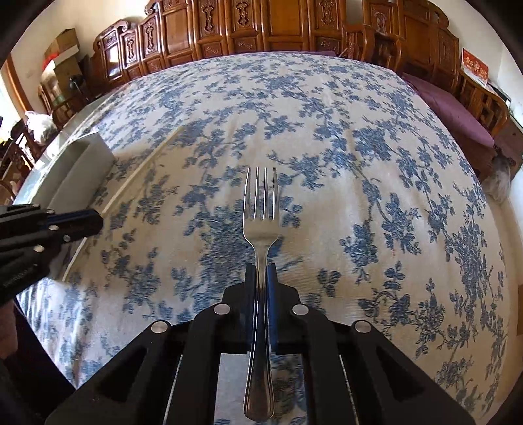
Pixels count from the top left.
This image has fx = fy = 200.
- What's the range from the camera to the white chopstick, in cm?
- 19.2 centimeters from the camera.
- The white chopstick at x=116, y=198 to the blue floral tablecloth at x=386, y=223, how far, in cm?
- Best guess: 28.0 centimeters.
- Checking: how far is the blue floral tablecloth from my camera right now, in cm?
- Depth: 14.4 centimeters.
